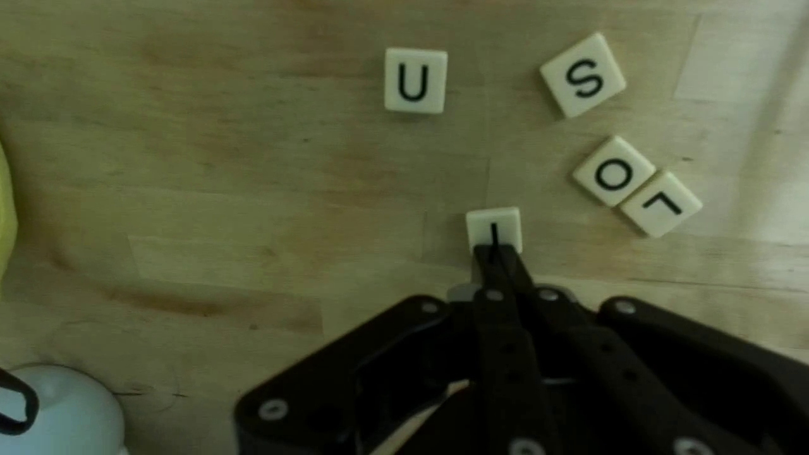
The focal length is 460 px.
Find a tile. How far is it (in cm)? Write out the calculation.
Location: (583, 74)
Edge pixels: (568, 48), (600, 103)
Size in the image = √((600 - 568)² + (103 - 48)²) = 64 px
True size ≈ 1.9 cm
Depth = focal length × true size / size in the image = 460 × 1.9 / 64 = 13.7 cm
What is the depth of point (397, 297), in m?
0.19
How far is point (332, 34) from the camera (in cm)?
14.1
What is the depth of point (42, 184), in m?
0.18
